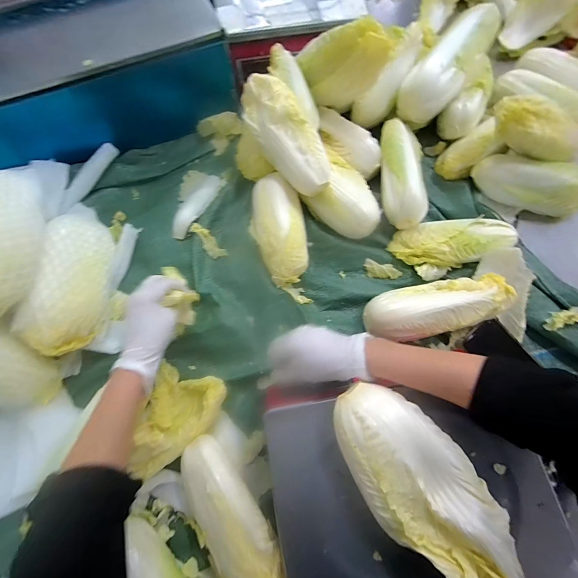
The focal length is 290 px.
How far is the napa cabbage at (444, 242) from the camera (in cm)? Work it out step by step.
Edge pixels: (387, 247), (518, 240)
True span ≈ 21.9 cm
Apparent span = √((518 − 387)² + (247 − 240)²) = 131 px
Distance = focal length × true span ÷ apparent span = 290 × 21.9 ÷ 131 = 48.5 cm
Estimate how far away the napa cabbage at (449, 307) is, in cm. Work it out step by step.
Edge pixels: (363, 323), (516, 292)
True span ≈ 23.3 cm
Apparent span = √((516 − 363)² + (323 − 292)²) = 156 px
Distance = focal length × true span ÷ apparent span = 290 × 23.3 ÷ 156 = 43.3 cm
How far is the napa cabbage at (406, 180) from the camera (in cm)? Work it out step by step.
Edge pixels: (392, 118), (408, 229)
True span ≈ 19.6 cm
Apparent span = √((408 − 392)² + (229 − 118)²) = 112 px
Distance = focal length × true span ÷ apparent span = 290 × 19.6 ÷ 112 = 50.8 cm
